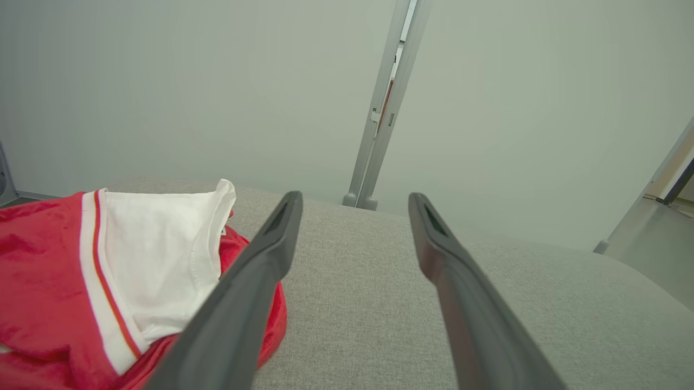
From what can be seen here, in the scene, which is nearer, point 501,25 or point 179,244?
point 179,244

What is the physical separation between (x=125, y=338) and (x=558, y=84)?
3.246 ft

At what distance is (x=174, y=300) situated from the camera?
0.565ft

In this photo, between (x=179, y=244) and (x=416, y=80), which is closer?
(x=179, y=244)

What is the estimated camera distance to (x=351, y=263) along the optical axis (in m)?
0.337

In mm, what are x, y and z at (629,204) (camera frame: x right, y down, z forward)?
(1024, 64, 902)

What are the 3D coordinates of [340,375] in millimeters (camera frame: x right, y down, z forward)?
(-5, 158, 216)

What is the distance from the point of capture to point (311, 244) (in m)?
0.353

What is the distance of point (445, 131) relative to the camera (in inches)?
29.64

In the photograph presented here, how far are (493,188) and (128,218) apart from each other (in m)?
0.909

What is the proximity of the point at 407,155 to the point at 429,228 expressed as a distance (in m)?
0.718

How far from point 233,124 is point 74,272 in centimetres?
59.1

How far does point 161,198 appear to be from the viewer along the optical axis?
0.724 feet

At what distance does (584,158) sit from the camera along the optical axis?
0.814 meters

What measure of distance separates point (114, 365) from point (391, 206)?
766mm

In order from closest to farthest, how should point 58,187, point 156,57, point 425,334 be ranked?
point 425,334
point 156,57
point 58,187

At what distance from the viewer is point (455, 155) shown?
786 mm

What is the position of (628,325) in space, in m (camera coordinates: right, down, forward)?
(0.401, 0.198, 0.347)

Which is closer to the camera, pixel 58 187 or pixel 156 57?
pixel 156 57

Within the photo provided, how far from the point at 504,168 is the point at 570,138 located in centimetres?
21.1

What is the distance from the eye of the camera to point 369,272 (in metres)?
0.329

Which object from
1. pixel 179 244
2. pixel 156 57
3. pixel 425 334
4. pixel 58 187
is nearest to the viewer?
pixel 179 244

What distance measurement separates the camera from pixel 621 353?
0.296 meters
